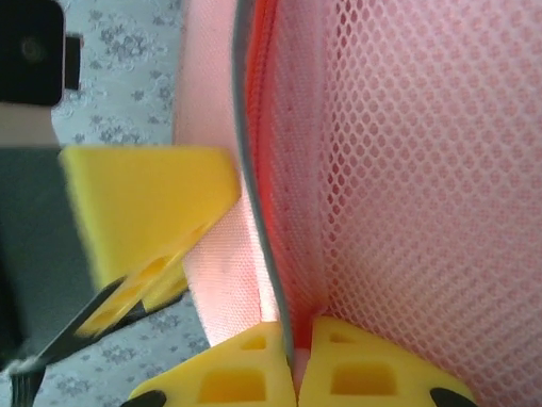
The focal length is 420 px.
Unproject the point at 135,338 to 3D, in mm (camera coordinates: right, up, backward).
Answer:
(-207, -206, -655)

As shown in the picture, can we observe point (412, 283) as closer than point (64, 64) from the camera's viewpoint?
Yes

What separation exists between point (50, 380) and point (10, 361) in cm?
62.6

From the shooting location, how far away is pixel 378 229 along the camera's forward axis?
2.94 inches

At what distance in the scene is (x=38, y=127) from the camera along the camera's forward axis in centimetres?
15.3

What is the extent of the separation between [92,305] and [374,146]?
0.241ft

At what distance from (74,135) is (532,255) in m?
0.52

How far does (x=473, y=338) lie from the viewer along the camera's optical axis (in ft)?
0.21

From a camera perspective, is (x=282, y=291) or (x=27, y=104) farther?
(x=27, y=104)

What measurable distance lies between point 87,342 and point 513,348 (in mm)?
111

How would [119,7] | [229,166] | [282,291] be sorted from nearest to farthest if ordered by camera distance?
[282,291], [229,166], [119,7]

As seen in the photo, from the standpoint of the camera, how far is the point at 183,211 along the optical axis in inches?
3.95

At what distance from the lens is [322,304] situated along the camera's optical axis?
8.9 centimetres

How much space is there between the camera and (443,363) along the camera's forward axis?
70 mm

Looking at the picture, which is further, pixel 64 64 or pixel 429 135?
pixel 64 64

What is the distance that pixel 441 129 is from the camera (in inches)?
2.47

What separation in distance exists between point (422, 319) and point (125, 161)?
7.2cm

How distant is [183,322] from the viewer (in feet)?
2.18

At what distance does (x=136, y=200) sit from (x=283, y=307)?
0.04 m

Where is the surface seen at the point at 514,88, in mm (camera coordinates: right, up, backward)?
(34, 16, -55)

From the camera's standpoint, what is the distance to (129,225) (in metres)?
0.10

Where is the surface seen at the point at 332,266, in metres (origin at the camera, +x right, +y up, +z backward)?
(0.013, -0.013, -0.085)

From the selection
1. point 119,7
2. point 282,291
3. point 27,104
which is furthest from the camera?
point 119,7
